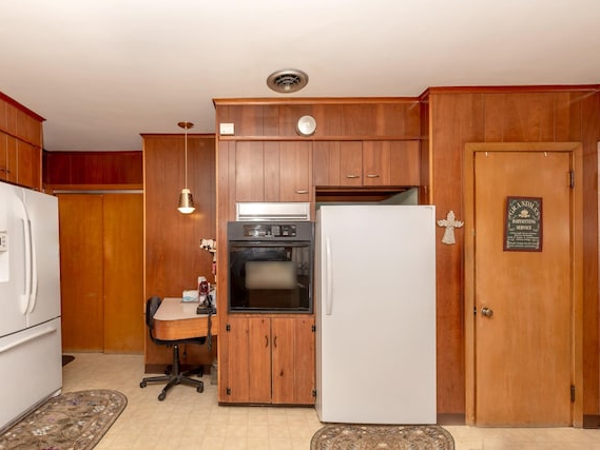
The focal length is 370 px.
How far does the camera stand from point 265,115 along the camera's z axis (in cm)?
300

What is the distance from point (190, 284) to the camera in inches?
160

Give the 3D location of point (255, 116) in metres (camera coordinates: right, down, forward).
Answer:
(-0.36, -0.89, 3.00)

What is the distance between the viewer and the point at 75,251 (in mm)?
4738

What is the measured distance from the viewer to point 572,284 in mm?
2708

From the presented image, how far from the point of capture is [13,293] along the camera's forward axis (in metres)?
2.65

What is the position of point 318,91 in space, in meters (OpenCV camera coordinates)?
(0.14, -1.02, 2.81)

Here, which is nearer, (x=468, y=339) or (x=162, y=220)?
(x=468, y=339)

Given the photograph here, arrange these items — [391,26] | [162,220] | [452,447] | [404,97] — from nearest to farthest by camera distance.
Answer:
1. [391,26]
2. [452,447]
3. [404,97]
4. [162,220]

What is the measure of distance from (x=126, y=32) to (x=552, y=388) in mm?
3649

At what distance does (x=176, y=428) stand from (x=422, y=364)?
1879 millimetres

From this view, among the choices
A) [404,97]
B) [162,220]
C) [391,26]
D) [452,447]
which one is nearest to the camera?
[391,26]

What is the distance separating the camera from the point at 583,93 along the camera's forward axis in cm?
275

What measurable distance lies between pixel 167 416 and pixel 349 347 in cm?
157

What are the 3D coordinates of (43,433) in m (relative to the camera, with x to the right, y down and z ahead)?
(-1.83, 1.49, 2.63)

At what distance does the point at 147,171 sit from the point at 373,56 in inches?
110

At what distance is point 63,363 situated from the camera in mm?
4258

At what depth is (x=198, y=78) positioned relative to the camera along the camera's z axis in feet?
8.46

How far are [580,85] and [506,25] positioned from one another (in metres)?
1.23

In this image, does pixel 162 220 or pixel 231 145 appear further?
pixel 162 220

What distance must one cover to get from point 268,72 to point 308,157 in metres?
0.75

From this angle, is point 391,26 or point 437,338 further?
point 437,338

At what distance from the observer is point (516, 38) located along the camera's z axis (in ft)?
6.86
